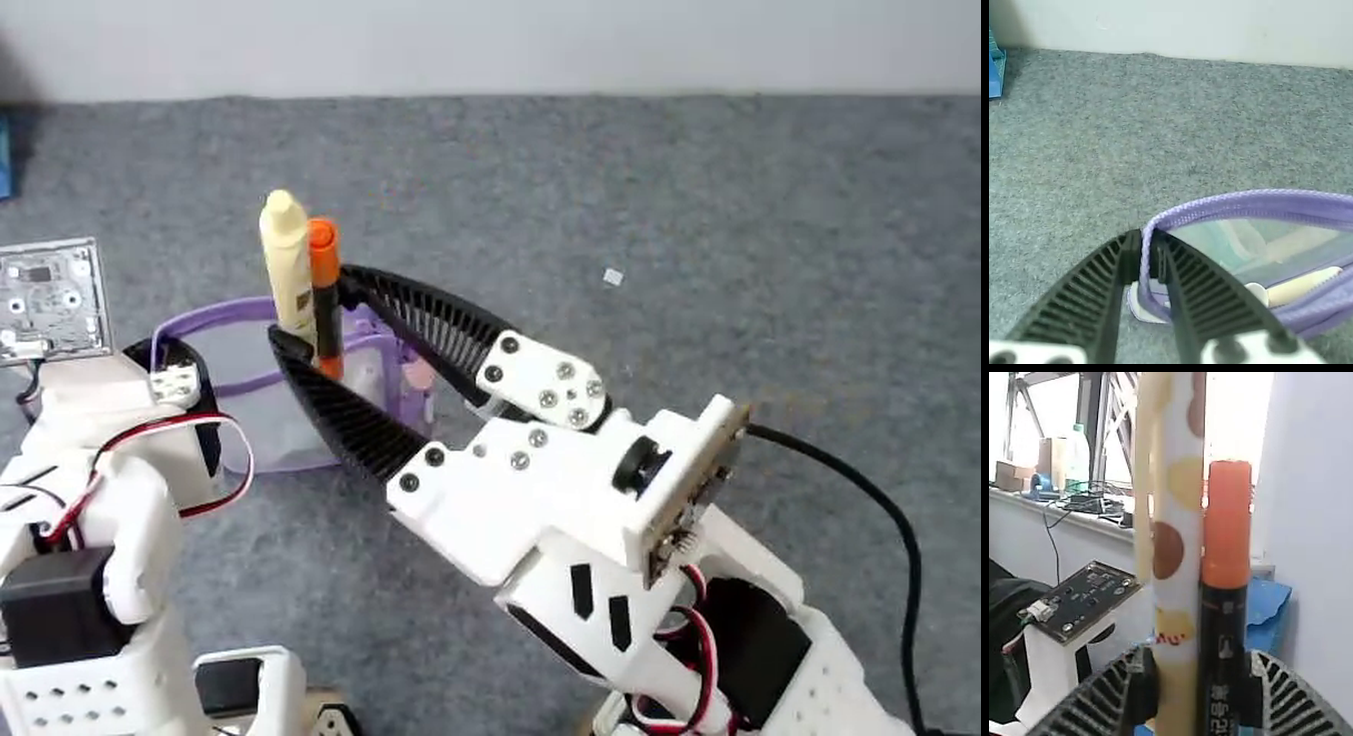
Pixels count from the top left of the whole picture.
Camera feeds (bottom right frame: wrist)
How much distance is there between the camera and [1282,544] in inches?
27.44

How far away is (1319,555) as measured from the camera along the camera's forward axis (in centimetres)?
64.1

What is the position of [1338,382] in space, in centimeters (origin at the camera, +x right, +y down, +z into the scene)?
(21.3, -21.7, 62.9)

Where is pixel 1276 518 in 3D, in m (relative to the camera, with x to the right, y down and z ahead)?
(0.150, -0.051, 0.708)

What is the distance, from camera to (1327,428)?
64.1 centimetres

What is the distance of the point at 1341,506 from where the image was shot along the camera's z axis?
61.6cm

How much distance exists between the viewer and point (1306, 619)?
2.161ft

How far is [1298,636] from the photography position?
0.670 m

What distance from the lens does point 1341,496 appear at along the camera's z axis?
617 millimetres

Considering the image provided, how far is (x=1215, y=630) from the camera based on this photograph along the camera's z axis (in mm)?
115

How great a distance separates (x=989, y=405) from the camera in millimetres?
2415
